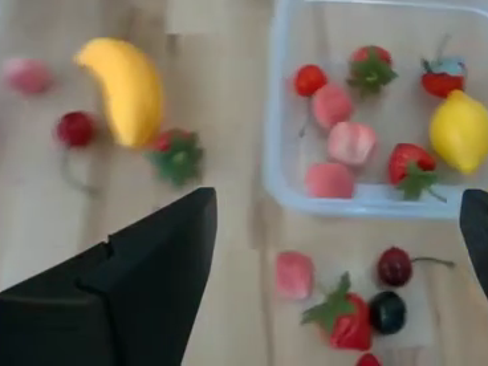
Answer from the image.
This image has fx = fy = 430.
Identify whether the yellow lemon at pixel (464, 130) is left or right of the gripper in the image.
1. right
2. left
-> 1
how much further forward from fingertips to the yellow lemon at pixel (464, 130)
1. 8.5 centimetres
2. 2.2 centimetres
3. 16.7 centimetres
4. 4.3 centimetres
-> 3
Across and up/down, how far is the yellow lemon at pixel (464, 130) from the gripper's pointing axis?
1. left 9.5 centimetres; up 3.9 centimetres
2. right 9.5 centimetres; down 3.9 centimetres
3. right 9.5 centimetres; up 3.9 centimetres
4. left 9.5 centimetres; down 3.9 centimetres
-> 2
